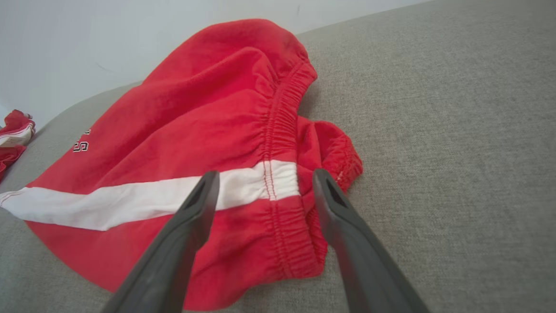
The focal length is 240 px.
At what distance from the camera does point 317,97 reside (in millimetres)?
199

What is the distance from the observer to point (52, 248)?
17.7 centimetres

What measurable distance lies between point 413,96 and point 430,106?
0.59 inches

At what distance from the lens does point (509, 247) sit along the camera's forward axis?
0.331 ft

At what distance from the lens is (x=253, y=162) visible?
0.13 metres

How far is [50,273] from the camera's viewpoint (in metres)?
0.17

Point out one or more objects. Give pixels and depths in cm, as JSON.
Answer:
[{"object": "gathered elastic waistband", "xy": [279, 124], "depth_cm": 13.3}]

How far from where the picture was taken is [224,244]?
0.374 ft

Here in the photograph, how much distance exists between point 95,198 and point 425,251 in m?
0.21

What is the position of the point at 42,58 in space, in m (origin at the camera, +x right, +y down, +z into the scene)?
(-0.680, -0.284, 0.626)

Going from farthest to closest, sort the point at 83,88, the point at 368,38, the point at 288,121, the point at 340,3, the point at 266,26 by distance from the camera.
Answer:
1. the point at 83,88
2. the point at 340,3
3. the point at 368,38
4. the point at 266,26
5. the point at 288,121

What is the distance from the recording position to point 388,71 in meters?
0.20

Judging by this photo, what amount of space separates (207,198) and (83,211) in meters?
0.15

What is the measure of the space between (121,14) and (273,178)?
0.64 meters

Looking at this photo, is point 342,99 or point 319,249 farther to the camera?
point 342,99

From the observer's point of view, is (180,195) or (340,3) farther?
(340,3)

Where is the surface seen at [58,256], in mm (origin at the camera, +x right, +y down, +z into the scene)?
(-172, 78, 174)

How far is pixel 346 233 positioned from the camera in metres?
0.07
